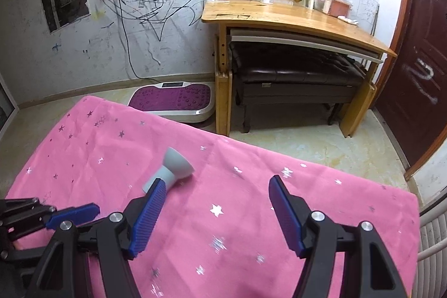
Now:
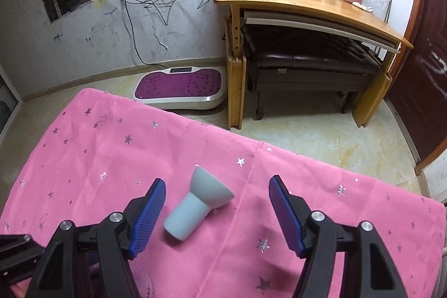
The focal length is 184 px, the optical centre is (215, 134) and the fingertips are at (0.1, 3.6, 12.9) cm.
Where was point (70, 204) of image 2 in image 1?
[72, 182]
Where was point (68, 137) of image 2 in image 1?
[72, 133]
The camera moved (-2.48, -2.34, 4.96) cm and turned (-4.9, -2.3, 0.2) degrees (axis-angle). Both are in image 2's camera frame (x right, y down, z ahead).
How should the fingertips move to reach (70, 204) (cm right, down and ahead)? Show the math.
Match in image 1: (72, 182)
Lens distortion: too large to triangulate
Depth ≈ 12.6 cm
Right of the camera ≈ -14.0 cm
Down from the camera ≈ 6.7 cm
From the fingertips = (right, down, depth) − fingertips = (-14.0, 6.7, 12.6) − (0.1, 3.6, 12.9) = (-14.1, 3.1, -0.3) cm
Would closing now pinch that exact spot? no
